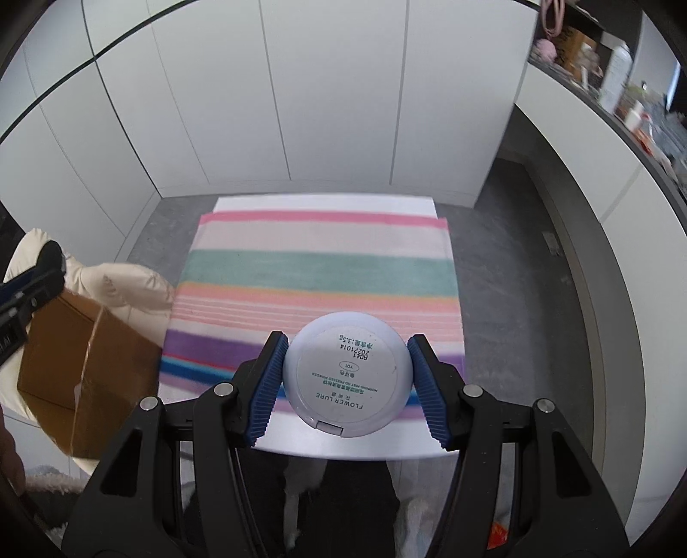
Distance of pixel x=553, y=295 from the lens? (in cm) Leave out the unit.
94.0
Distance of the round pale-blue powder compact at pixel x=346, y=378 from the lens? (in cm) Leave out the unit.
10.9
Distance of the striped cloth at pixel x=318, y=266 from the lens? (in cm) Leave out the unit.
50.5
